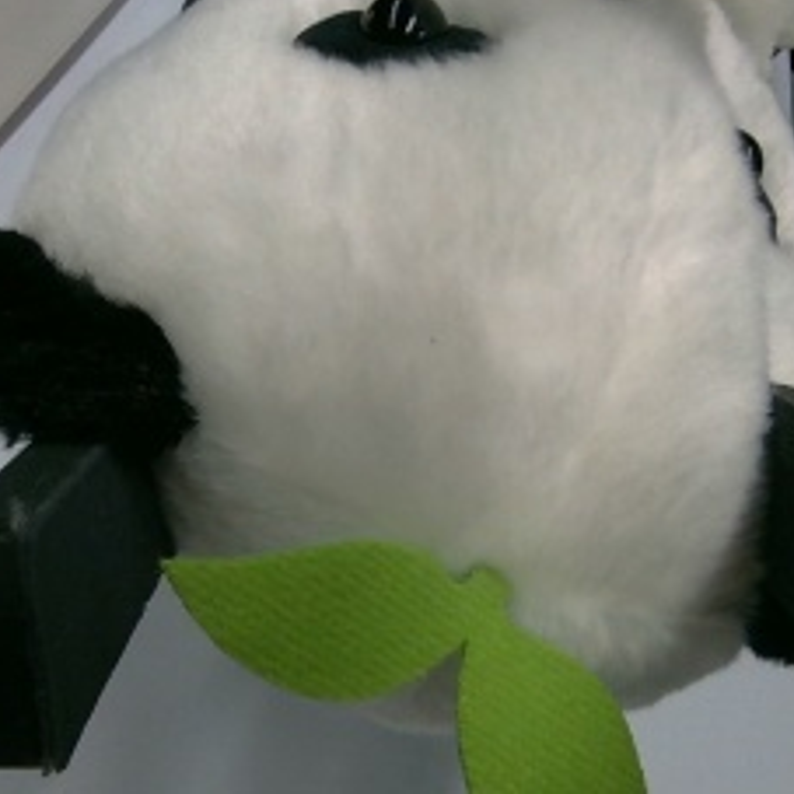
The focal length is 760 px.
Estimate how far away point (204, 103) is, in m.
0.076
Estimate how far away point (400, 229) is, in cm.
7.2
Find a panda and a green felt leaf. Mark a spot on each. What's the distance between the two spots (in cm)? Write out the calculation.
Panda: at (410, 264), depth ≈ 7.3 cm
Green felt leaf: at (341, 617), depth ≈ 7.6 cm
Gap in the image plane ≈ 3.6 cm
Depth gap = 7.6 - 7.3 = 0.3 cm
Distance = √(gap in the image plane² + depth gap²) = √(3.6² + 0.3²) = 3.6 cm
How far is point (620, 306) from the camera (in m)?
0.074
